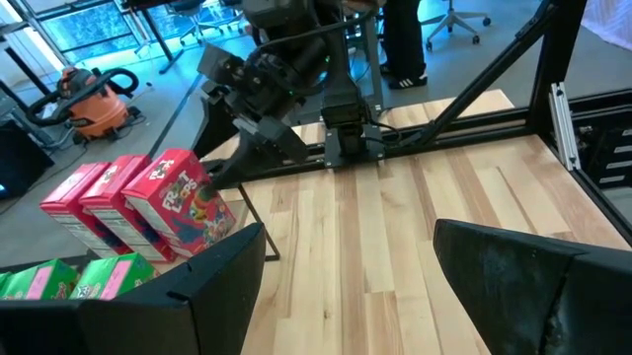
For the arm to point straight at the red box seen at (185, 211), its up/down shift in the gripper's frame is 0.097 meters down.
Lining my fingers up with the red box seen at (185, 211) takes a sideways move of 0.159 meters left.
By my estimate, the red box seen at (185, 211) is 0.353 meters from the camera.
